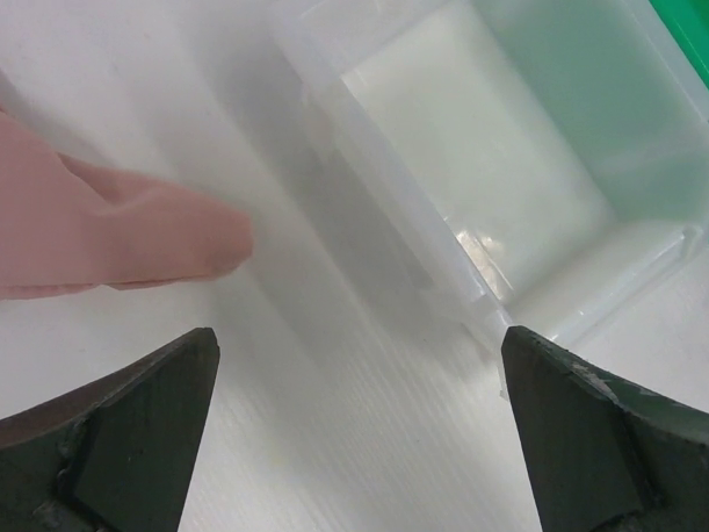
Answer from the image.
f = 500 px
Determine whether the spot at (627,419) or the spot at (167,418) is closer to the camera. spot at (627,419)
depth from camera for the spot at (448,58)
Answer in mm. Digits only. 251
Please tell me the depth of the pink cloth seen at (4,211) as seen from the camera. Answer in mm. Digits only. 186
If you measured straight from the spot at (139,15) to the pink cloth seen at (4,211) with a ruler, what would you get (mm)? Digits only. 114
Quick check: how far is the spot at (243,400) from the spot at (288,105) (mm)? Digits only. 143
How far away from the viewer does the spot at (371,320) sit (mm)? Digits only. 246
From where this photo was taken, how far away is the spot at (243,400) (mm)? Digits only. 240
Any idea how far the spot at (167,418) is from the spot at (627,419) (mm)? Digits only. 91
